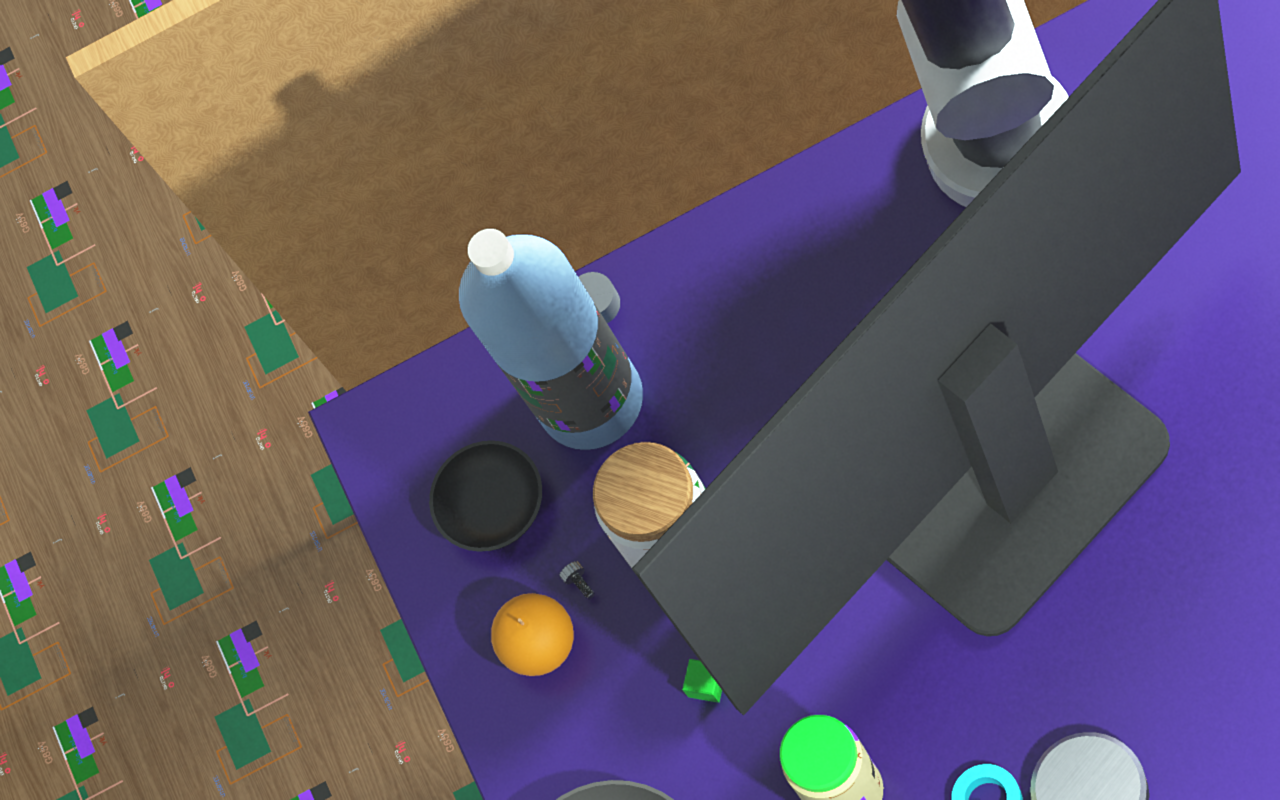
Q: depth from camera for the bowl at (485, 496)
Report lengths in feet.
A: 8.6 ft.
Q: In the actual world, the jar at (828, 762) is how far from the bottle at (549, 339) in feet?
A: 1.2 ft.
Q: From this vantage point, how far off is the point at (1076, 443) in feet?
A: 8.3 ft.
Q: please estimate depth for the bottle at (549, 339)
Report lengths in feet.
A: 8.0 ft.
